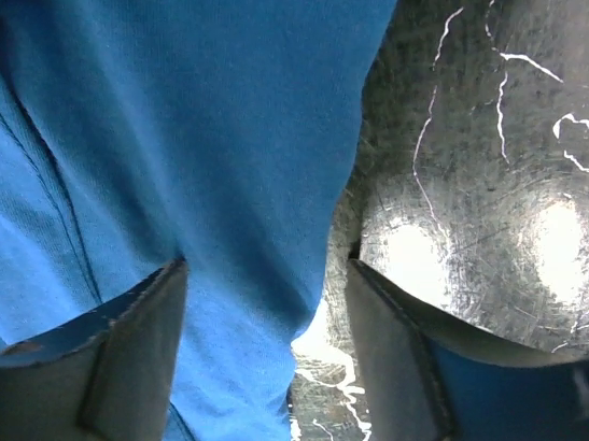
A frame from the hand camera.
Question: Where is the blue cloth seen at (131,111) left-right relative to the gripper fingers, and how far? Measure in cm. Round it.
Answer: left: 3 cm

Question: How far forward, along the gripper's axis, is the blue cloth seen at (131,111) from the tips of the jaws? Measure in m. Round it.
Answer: 0.01 m

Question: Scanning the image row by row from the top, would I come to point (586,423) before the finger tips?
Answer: no

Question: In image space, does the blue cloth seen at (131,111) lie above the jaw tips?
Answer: yes

